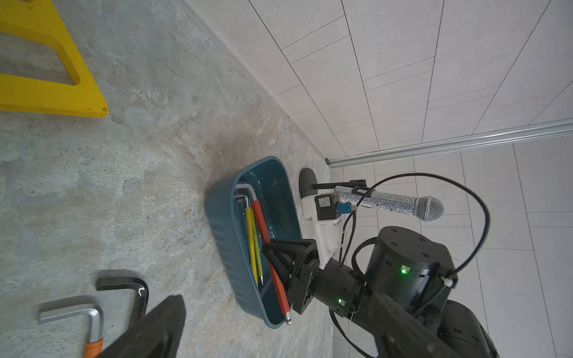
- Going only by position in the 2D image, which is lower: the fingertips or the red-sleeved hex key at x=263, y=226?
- The fingertips are lower in the 2D image.
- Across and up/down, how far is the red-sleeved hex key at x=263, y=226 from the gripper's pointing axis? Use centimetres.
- Move the gripper 2.7 cm to the left and 13.2 cm down.
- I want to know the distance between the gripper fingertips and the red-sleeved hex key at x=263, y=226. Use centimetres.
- Distance is 26.6 cm.
